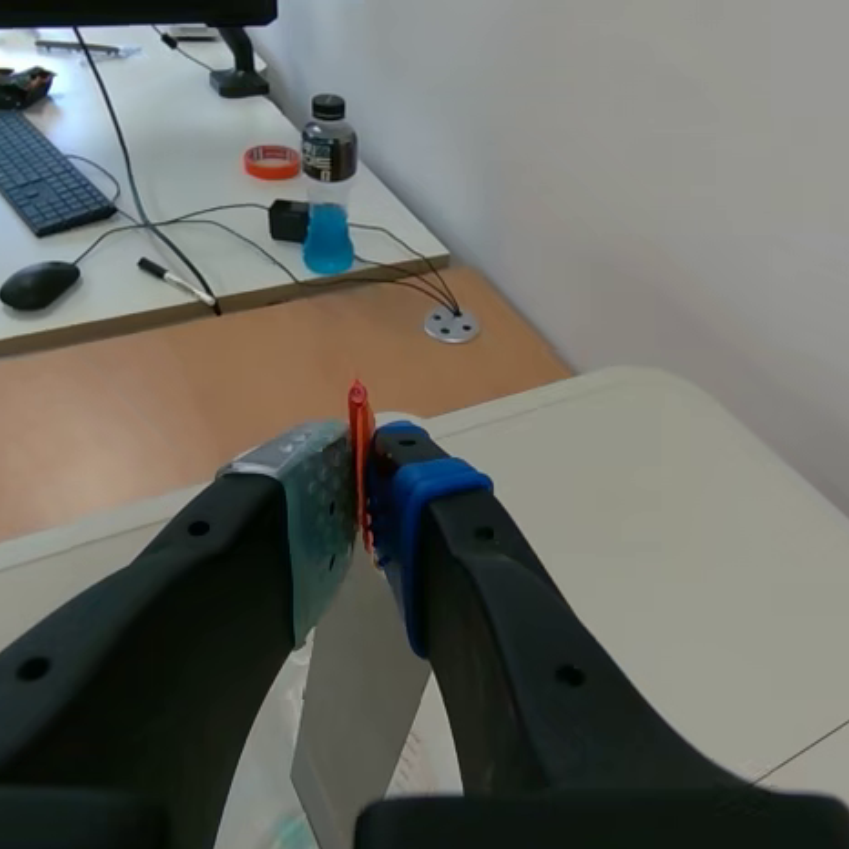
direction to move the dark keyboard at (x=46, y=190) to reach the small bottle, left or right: right
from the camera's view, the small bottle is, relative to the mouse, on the right.
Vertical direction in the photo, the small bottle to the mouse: down.
